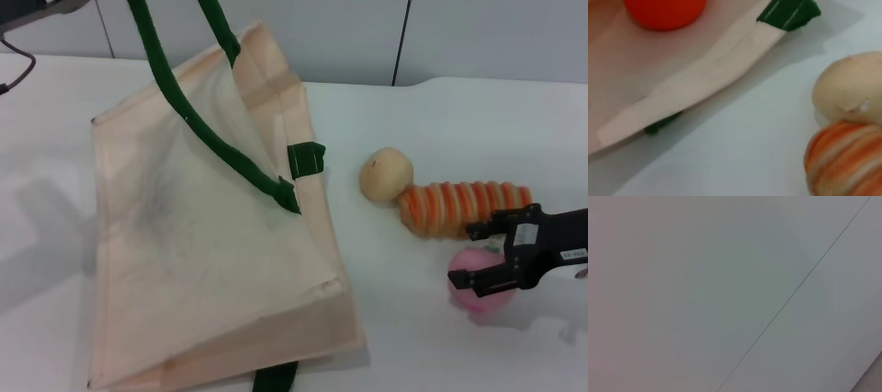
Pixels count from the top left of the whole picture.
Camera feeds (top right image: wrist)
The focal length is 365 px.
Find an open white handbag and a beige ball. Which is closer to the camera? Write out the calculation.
Open white handbag: pixel (694, 65), depth ≈ 32.0 cm
Beige ball: pixel (851, 89), depth ≈ 24.3 cm
Comparison: 24.3 < 32.0
Closer: beige ball
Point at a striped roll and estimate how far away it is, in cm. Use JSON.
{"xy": [846, 164], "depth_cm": 21.3}
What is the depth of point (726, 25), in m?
0.345
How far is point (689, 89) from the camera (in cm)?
29.6
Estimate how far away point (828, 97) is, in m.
0.253
